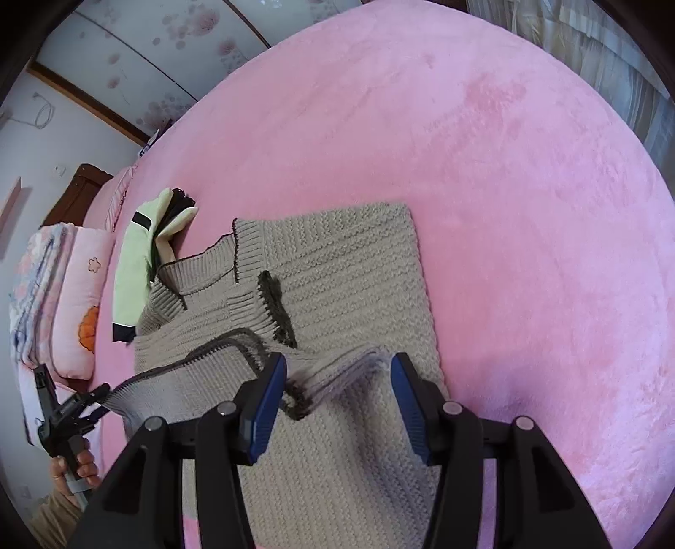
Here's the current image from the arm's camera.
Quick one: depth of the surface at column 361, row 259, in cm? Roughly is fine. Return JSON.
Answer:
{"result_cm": 23}
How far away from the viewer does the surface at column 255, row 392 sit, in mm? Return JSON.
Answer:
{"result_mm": 87}
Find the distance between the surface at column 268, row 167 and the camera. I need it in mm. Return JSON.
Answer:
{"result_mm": 352}
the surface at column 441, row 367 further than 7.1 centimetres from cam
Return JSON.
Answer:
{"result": true}
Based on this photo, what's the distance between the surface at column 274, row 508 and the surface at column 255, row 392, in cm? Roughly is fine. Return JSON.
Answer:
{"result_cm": 21}
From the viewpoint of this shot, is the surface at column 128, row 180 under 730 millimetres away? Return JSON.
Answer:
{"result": false}
